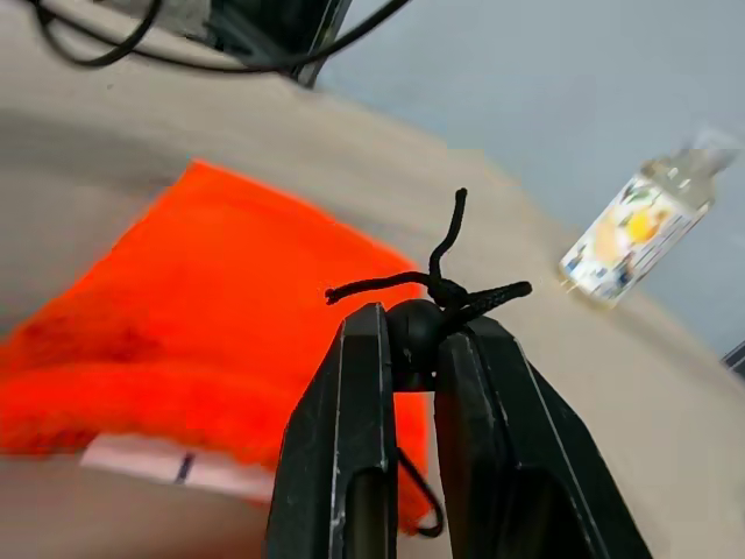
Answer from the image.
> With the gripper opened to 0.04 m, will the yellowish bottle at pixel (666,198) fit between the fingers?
no
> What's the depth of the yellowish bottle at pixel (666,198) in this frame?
Estimated at 0.379 m.
